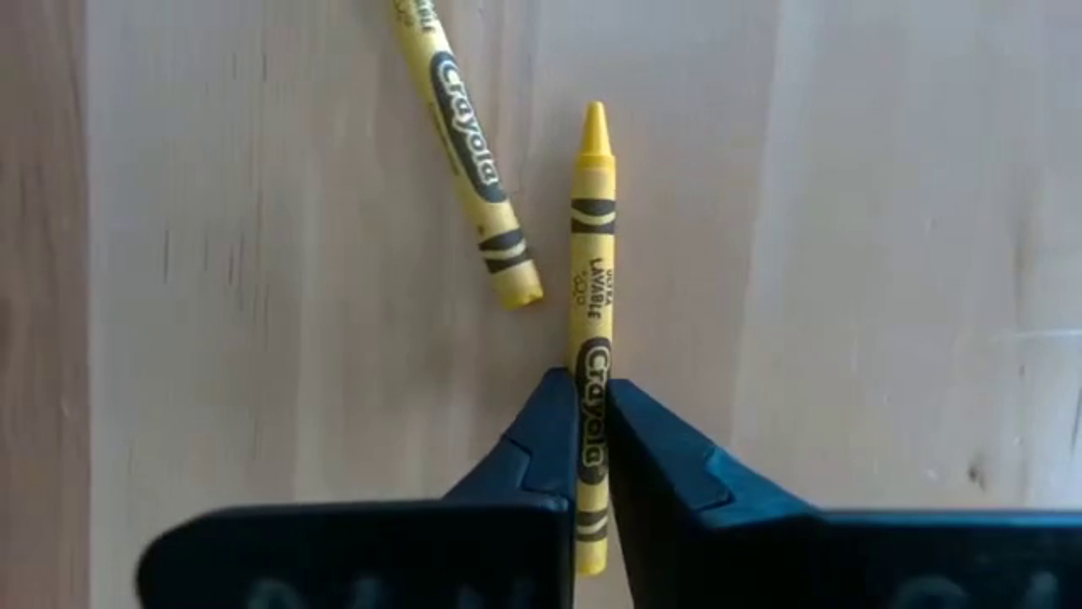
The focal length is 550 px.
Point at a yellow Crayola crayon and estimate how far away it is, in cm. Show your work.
Location: (595, 168)
Edges: (586, 574), (596, 102)
Size in pixels = √((596 − 586)² + (574 − 102)²) = 472 px
Actual size ≈ 9.0 cm
Depth = focal length × actual size ÷ size in pixels = 550 × 9.0 ÷ 472 = 10.5 cm
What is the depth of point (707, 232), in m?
0.11
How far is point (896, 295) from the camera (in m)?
0.11
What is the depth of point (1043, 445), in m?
0.11
